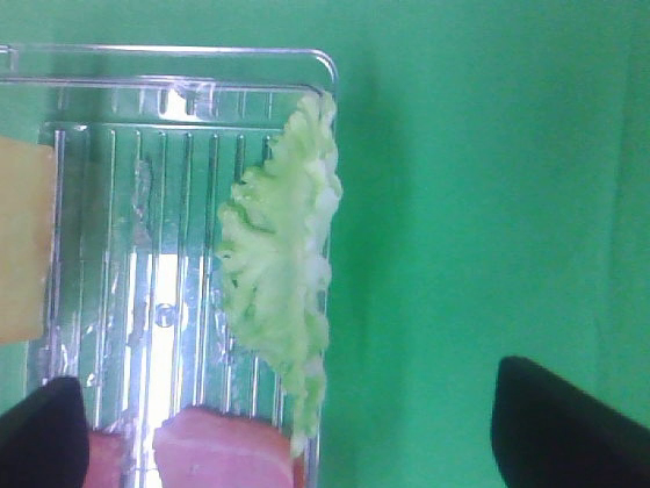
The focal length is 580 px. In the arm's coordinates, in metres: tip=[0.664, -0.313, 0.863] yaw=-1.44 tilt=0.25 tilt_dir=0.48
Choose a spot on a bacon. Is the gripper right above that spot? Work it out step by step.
Bacon: pixel (233, 482)
Going straight down, the gripper lands at: (294, 314)
Offset right in the picture ≈ -0.024 m
Offset up in the picture ≈ -0.076 m
Picture right, in the arm's axes = (cos(yaw), sin(yaw)) = (cos(-1.44), sin(-1.44)) = (0.130, -0.991)
Picture up, in the arm's axes = (-sin(yaw), cos(yaw)) = (0.991, 0.130)
Move = offset right × picture right + offset up × picture up = -0.024 × (0.130, -0.991) + (-0.076) × (0.991, 0.130) = (-0.078, 0.014) m
Target = tip + move = (0.664, -0.313) + (-0.078, 0.014) = (0.586, -0.299) m
Distance to move = √((-0.078)² + 0.014²) = 0.079 m
Lined up (within 0.02 m)? 0.079 ≥ 0.02, so no
